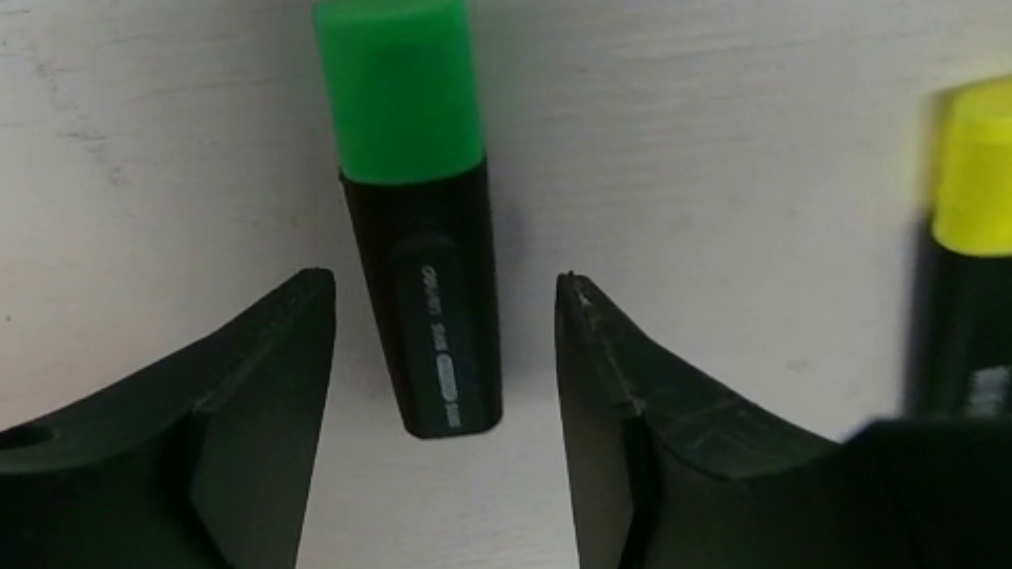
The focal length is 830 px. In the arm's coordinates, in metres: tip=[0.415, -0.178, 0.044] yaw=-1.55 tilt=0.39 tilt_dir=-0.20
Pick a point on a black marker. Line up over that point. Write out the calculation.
Black marker: at (395, 53)
Spot straight below the gripper: (439, 260)
Error right in the image ≈ -0.006 m
Error up in the image ≈ 0.042 m
Image right, in the arm's axes = (cos(yaw), sin(yaw)) = (cos(-1.55), sin(-1.55)) = (0.021, -1.000)
Image up, in the arm's axes = (-sin(yaw), cos(yaw)) = (1.000, 0.021)
Move = error right × image right + error up × image up = -0.006 × (0.021, -1.000) + 0.042 × (1.000, 0.021) = (0.042, 0.007) m
Target = tip + move = (0.415, -0.178) + (0.042, 0.007) = (0.457, -0.171) m
Distance to move = √(0.042² + 0.007²) = 0.043 m
Lined up before the move (within 0.02 m)? 0.043 ≥ 0.02, so no
